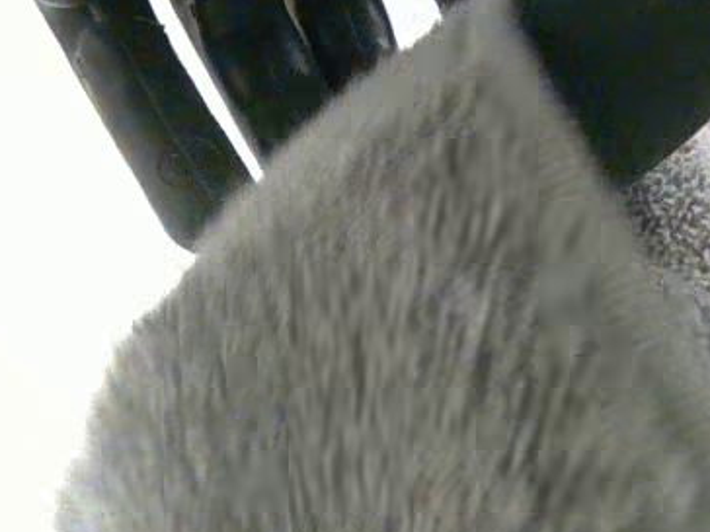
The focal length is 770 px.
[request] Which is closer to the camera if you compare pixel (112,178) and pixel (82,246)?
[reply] pixel (82,246)
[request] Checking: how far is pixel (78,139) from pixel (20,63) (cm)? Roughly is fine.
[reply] 7 centimetres
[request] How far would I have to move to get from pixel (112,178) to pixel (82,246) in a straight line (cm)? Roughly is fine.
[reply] 11 centimetres
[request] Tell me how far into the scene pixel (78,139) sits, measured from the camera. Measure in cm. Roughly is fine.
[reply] 66 centimetres
